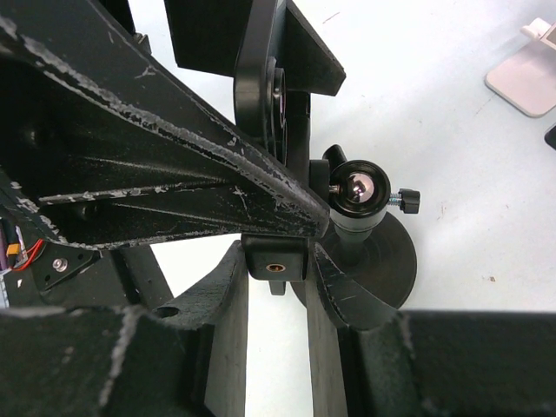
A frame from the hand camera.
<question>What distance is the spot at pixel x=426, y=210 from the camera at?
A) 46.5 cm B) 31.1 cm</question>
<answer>B</answer>
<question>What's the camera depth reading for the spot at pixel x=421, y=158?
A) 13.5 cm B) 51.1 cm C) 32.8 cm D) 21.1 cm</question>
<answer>C</answer>
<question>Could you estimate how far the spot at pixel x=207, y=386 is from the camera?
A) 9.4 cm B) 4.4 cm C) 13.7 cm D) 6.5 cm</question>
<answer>D</answer>
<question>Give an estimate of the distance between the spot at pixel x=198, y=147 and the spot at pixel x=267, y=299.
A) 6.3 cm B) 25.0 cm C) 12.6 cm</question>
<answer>B</answer>
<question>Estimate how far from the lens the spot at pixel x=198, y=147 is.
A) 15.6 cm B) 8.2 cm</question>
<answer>B</answer>
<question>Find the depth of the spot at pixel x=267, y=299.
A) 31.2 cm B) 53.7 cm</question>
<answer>A</answer>
